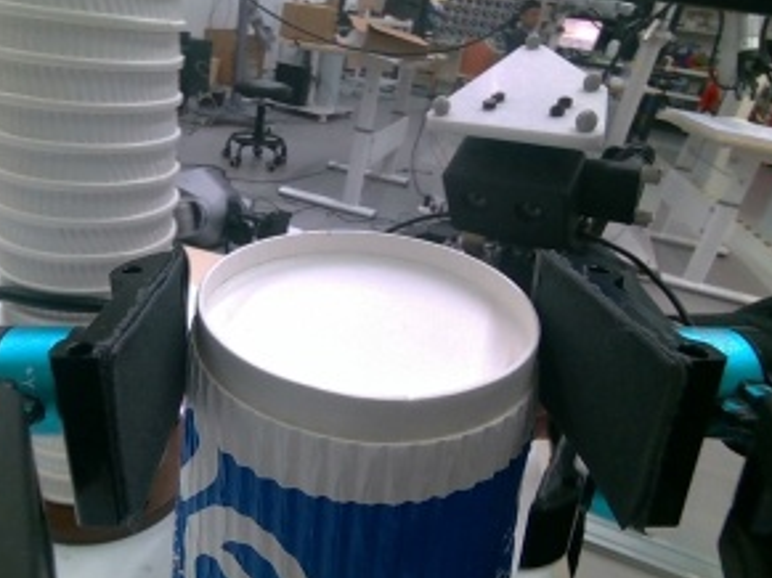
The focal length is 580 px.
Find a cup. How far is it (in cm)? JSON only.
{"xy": [362, 406], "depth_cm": 7.5}
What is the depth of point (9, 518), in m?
0.051
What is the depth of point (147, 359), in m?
0.083
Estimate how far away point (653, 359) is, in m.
0.070
